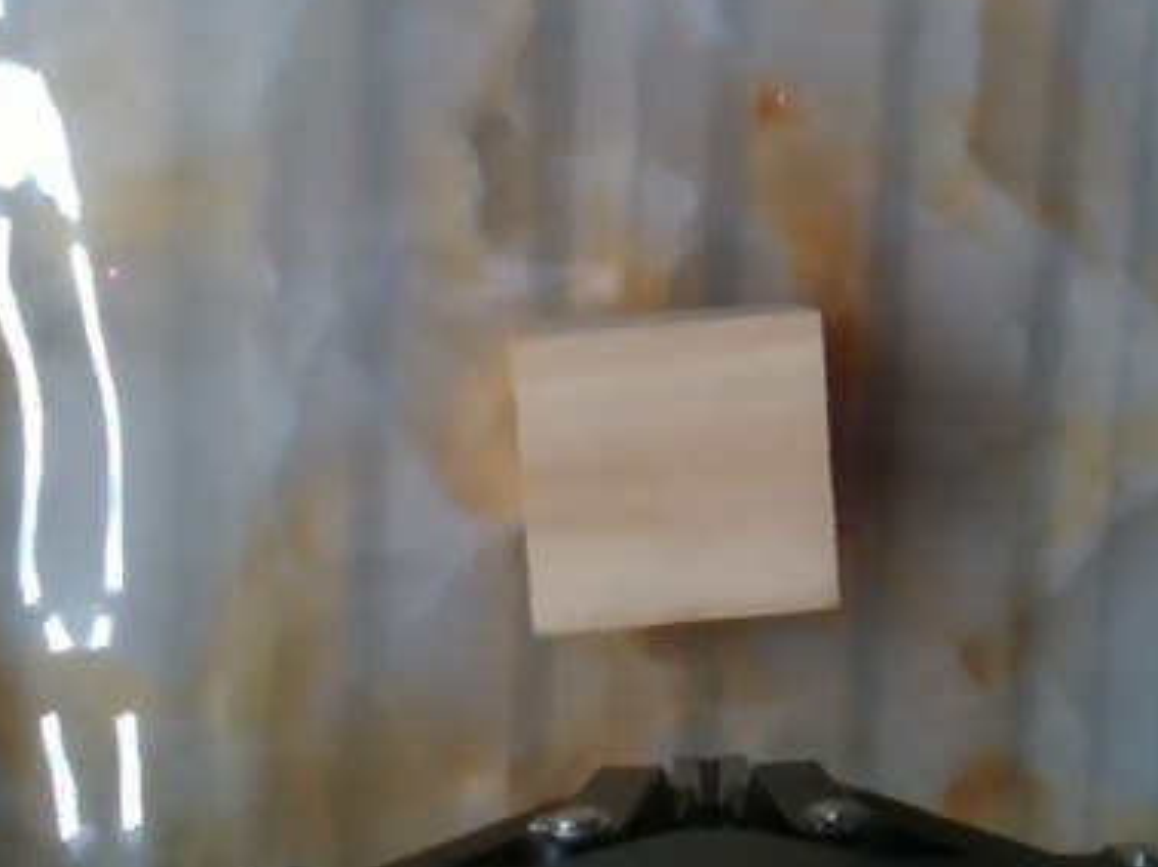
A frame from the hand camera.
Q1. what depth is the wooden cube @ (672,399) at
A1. 10.4 inches

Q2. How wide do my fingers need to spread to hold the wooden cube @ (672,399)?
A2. 2.3 inches

